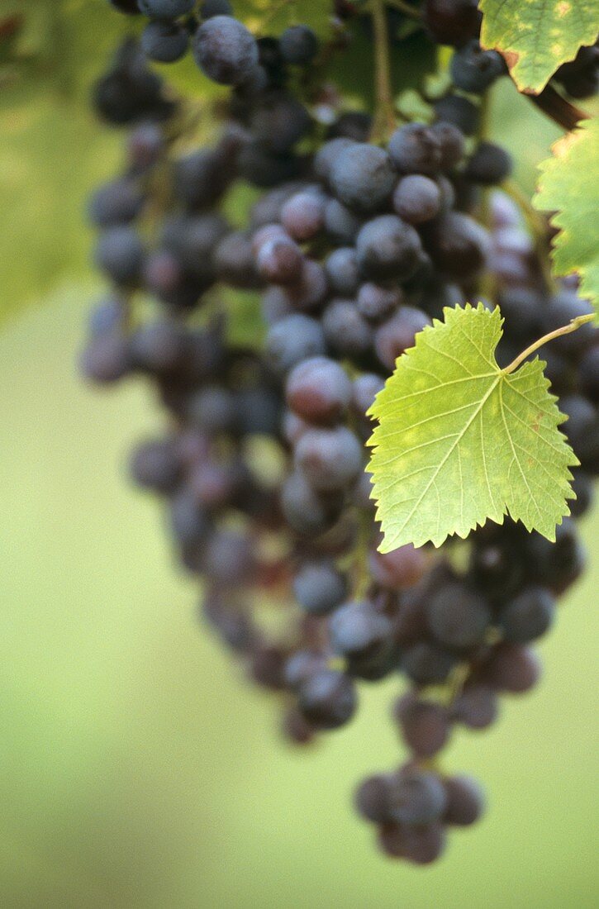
Estimate the camera's range to pixel (x=550, y=506). Measure in centimeters. Format: JSON
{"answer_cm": 25.9}
Is the camera closer to the green grape leaf @ (x=466, y=438) than to the dark purple grape @ (x=458, y=616)? Format: JSON
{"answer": true}
Say which is nearer to the lens: pixel (x=261, y=22) or pixel (x=195, y=345). Format: JSON
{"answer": "pixel (x=261, y=22)"}
i need the depth for pixel (x=337, y=397)
Measure in centimeters. Format: JSON
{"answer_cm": 28.4}
